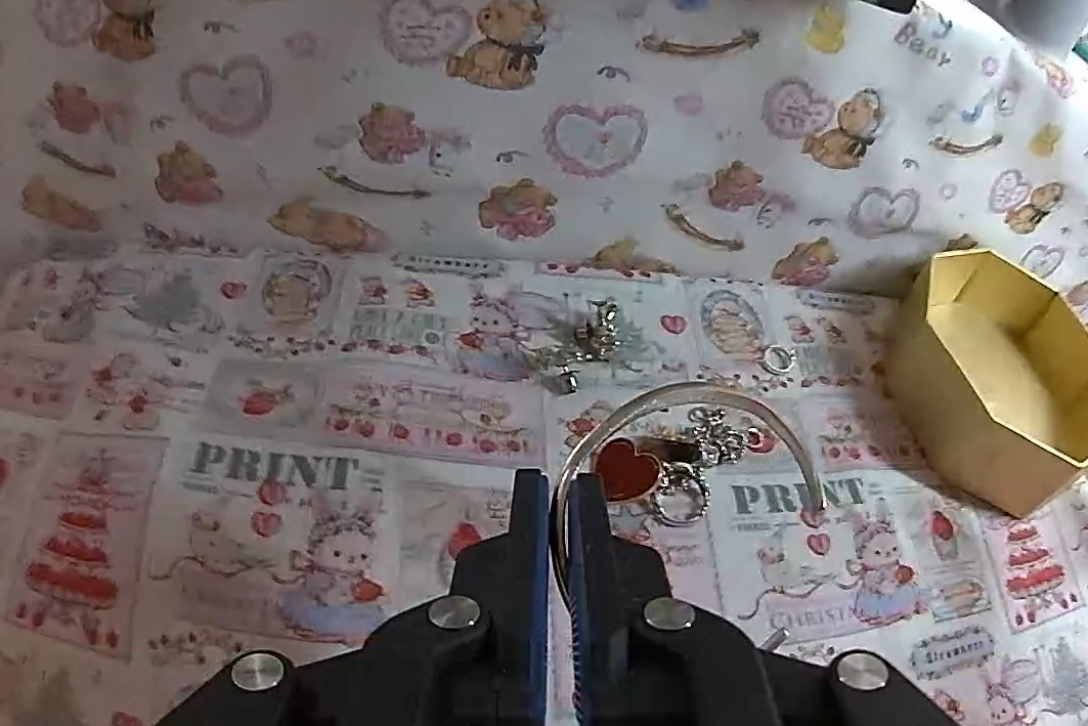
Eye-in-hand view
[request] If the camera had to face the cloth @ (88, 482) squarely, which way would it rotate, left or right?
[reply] left
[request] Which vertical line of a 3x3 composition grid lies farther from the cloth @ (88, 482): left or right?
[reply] right
